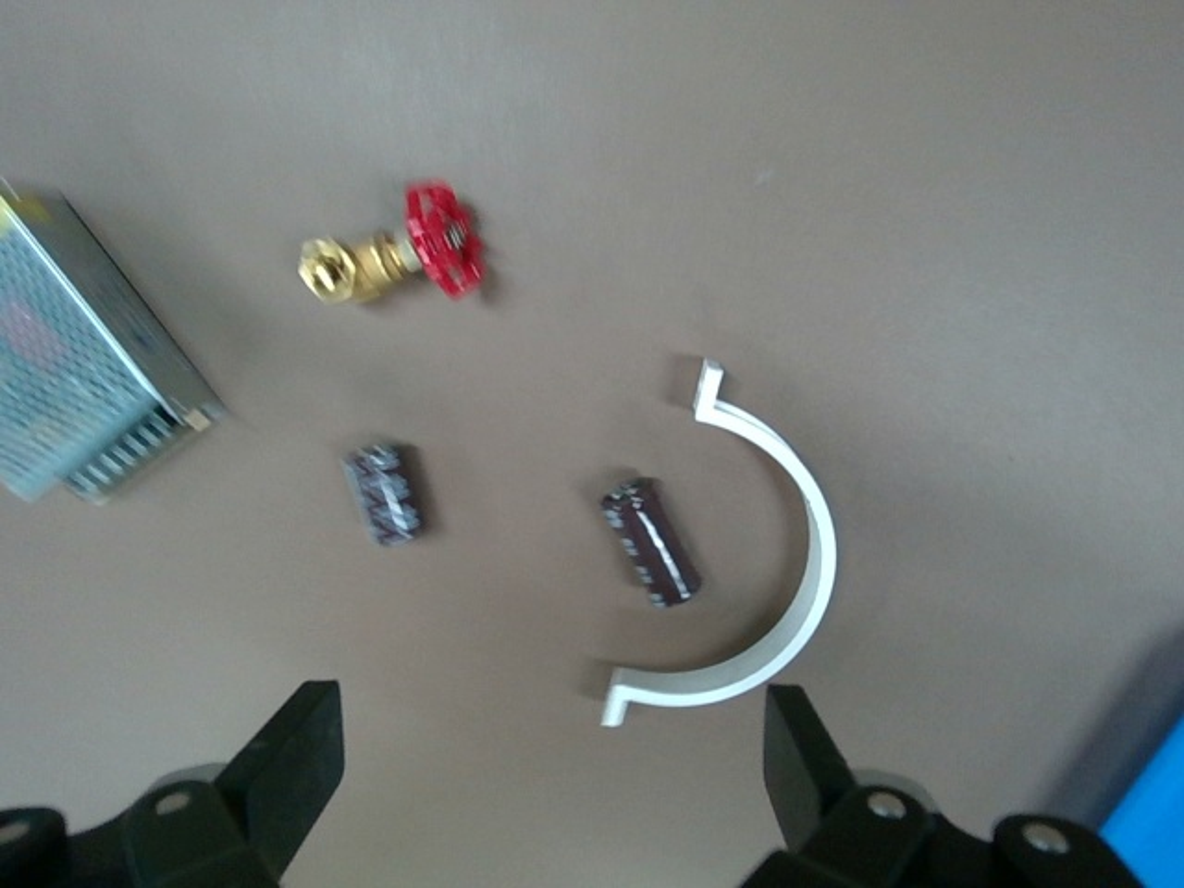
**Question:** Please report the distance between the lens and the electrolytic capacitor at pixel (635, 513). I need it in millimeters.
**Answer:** It's about 353 millimeters away.

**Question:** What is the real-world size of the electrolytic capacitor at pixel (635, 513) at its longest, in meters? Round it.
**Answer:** It's about 0.07 meters long.

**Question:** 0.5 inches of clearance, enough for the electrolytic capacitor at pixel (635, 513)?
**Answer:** Nope.

